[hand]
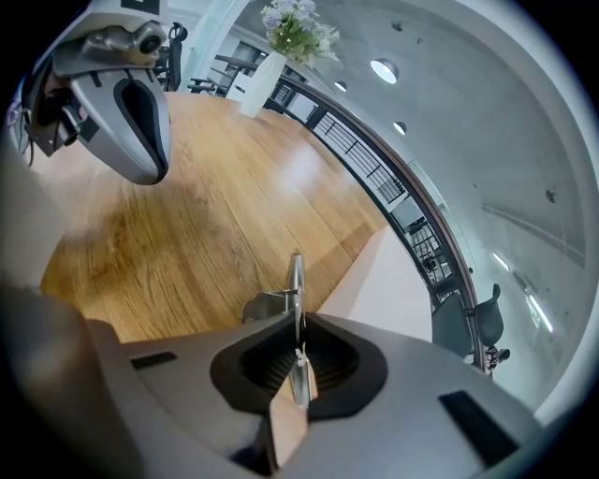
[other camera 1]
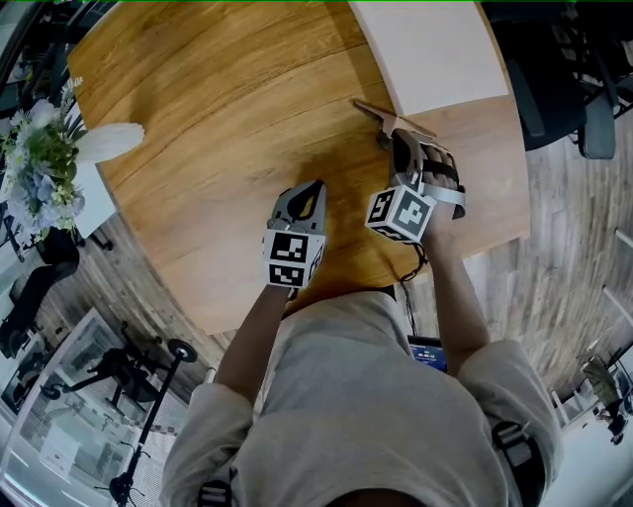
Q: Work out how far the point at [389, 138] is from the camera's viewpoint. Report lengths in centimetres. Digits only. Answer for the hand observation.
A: 403.2
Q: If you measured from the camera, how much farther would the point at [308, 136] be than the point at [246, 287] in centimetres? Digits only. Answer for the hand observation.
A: 43.8
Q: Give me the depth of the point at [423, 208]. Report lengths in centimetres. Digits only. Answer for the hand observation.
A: 55.6
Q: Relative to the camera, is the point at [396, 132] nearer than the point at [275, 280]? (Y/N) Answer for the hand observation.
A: N.
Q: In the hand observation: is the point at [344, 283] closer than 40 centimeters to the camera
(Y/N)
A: Y.
